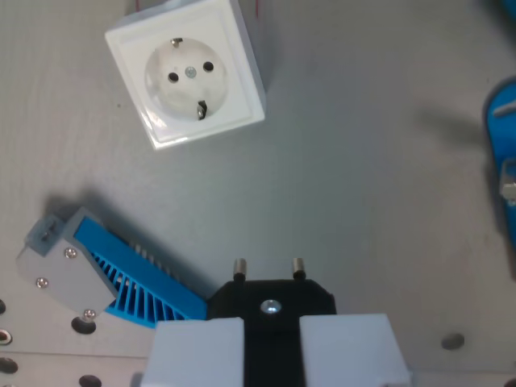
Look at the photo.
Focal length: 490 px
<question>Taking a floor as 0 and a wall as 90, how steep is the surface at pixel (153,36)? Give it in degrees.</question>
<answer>17°</answer>
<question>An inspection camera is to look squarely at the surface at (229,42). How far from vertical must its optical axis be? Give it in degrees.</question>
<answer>12°</answer>
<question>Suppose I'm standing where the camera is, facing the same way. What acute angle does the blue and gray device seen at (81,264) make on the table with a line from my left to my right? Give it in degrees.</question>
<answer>44°</answer>
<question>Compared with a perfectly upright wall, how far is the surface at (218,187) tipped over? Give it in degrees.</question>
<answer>90°</answer>
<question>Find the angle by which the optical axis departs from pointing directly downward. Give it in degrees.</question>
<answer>26°</answer>
